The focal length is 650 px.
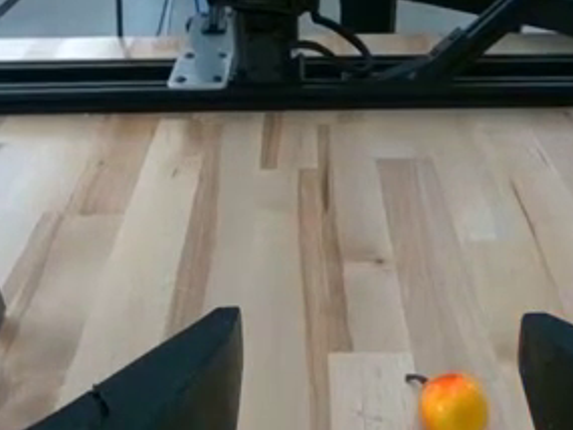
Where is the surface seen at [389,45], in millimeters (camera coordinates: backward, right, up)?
(-662, 105, 173)

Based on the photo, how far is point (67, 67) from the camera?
60.3cm

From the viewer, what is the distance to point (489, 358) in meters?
0.327

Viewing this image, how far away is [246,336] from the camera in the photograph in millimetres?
347

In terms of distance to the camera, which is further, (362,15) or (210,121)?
(362,15)

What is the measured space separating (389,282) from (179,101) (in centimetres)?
27.2

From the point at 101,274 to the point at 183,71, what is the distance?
0.243 metres

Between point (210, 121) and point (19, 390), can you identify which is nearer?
point (19, 390)

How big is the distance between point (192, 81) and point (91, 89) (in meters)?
0.086

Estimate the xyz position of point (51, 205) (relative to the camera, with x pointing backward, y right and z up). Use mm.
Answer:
(-455, -160, 6)

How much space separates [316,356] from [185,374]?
259 mm

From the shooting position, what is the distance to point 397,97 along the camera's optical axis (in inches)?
21.88

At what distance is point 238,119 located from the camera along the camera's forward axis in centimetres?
55.0

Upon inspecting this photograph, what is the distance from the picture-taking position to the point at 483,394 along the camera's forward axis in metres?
0.284

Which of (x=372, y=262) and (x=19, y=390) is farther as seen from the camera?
(x=372, y=262)

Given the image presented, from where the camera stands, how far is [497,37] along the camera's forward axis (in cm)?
52.7

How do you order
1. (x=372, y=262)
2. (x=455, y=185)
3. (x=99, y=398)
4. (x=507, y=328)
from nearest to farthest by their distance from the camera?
(x=99, y=398)
(x=507, y=328)
(x=372, y=262)
(x=455, y=185)

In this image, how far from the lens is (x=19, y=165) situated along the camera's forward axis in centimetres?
49.9

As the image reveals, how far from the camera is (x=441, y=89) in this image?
55.2 cm

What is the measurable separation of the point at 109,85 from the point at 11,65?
105 millimetres

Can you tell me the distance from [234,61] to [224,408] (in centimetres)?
50.6

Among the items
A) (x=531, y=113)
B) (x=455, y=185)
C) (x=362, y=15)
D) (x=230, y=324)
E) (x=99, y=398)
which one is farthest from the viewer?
(x=362, y=15)

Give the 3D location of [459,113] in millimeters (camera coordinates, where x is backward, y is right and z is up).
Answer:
(-546, 147, 86)
